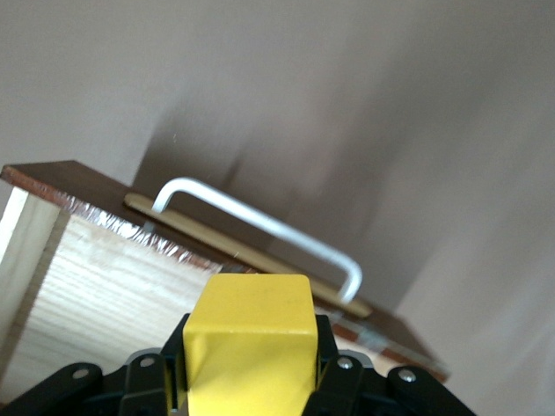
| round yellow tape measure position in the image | Round yellow tape measure not found. |
| yellow block position in the image | [250, 350] |
